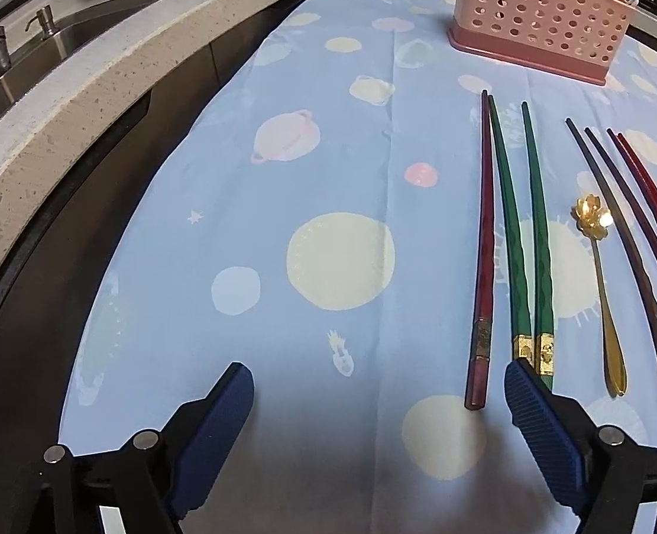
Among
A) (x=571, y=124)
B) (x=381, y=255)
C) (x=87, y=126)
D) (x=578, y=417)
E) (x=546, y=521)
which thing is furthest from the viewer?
(x=571, y=124)

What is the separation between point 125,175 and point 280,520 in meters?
0.26

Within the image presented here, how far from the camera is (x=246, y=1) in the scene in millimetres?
303

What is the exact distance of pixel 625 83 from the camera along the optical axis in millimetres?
284

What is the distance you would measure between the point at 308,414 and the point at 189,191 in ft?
0.47

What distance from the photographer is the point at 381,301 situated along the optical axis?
15.8cm

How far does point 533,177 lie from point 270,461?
209mm

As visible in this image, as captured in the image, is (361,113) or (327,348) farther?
(361,113)

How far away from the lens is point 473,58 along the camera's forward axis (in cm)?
28.3

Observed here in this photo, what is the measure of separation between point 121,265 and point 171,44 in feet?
0.64

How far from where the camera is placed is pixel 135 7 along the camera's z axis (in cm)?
36.0

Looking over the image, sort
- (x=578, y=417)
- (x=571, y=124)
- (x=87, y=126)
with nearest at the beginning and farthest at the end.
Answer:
(x=578, y=417) → (x=87, y=126) → (x=571, y=124)

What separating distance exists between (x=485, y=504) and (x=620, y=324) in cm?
11.4

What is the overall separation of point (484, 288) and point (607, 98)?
0.968 feet

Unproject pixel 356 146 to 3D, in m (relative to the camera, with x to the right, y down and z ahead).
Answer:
(0.016, -0.072, 0.211)

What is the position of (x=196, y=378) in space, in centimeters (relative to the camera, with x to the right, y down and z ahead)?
(-5.7, 4.7, 14.3)

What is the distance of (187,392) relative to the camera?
14.0 centimetres

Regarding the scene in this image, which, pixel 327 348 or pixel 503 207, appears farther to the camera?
pixel 503 207

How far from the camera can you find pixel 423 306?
15.5 cm

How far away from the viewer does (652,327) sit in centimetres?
13.4

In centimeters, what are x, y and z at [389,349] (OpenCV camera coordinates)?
(2.5, 3.4, 14.6)

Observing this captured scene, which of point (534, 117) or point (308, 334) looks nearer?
point (308, 334)

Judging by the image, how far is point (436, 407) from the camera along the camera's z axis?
13.1 centimetres
